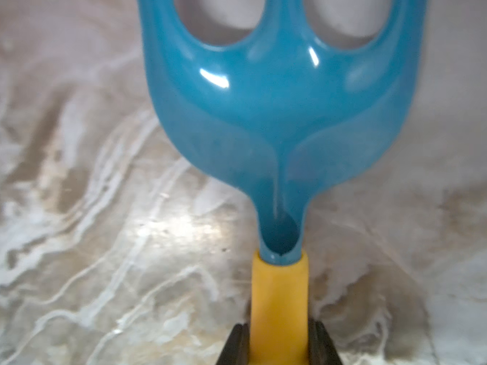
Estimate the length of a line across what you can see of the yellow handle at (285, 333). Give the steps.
Physical span ≈ 1.8 cm
Edge pixels: (250, 333), (307, 333)
Span in the image = 307 − 250 = 57 px
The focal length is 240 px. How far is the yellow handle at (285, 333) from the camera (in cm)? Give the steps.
Depth = focal length × physical span ÷ span in the image = 240 × 1.8 ÷ 57 = 7.6 cm
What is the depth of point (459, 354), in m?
0.097
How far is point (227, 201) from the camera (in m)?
0.085
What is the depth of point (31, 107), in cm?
8.0
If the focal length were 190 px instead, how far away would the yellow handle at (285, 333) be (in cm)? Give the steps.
Depth = focal length × physical span ÷ span in the image = 190 × 1.8 ÷ 57 = 6.0 cm
